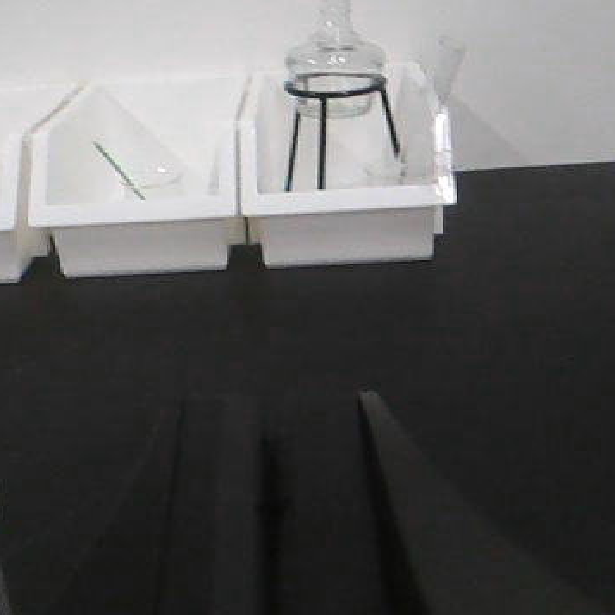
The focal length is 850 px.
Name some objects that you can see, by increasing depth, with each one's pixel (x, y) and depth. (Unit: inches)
white plastic bin: [366, 211]; 23.7 in
white plastic bin: [135, 176]; 31.6 in

